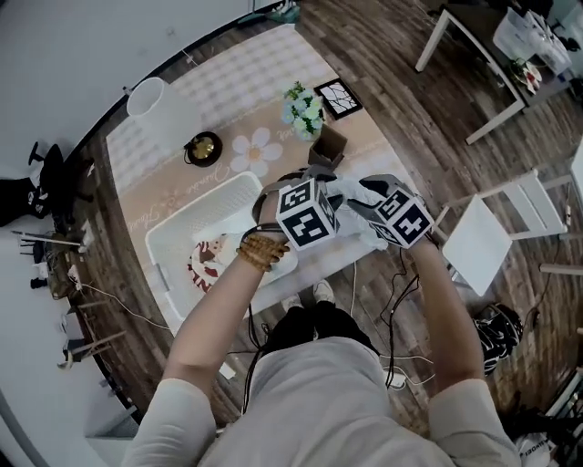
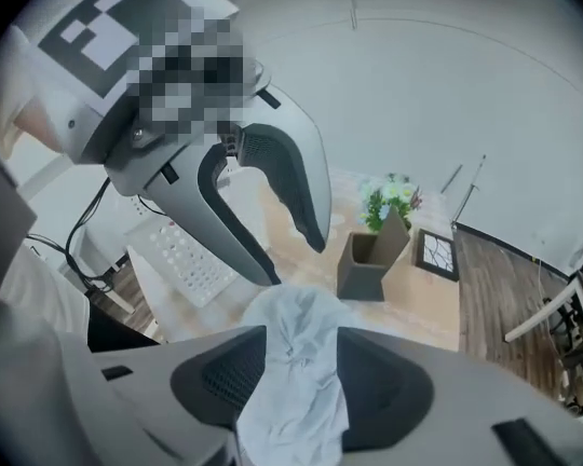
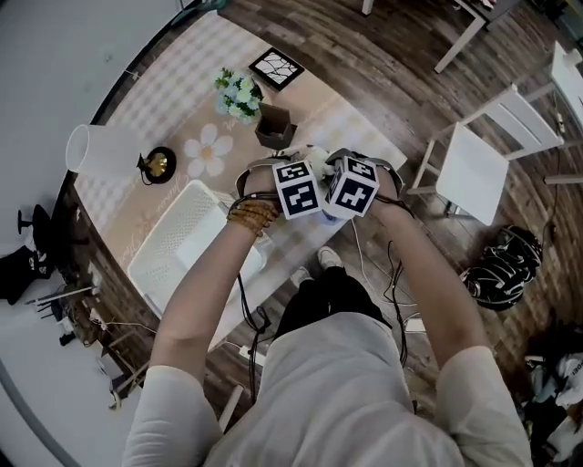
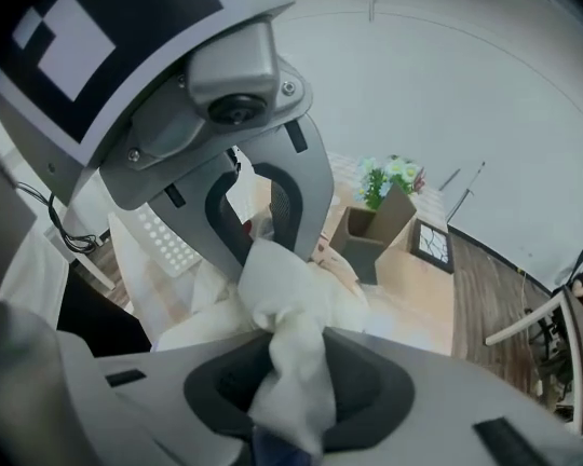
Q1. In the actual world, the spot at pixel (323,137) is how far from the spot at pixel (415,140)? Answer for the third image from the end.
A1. 1.00 m

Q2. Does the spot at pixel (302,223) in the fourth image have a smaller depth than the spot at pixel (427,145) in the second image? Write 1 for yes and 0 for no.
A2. 1

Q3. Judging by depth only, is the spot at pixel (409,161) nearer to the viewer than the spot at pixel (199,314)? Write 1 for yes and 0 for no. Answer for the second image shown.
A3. 0

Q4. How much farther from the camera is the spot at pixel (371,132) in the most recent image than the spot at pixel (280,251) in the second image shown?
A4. 1.04 m

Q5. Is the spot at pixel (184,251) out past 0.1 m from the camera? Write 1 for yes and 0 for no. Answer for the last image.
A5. 1

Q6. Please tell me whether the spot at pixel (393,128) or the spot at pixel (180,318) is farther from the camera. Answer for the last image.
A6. The spot at pixel (393,128)

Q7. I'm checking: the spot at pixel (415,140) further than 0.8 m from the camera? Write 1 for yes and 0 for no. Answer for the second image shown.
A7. 1

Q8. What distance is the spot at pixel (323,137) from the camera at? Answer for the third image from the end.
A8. 1.76 m

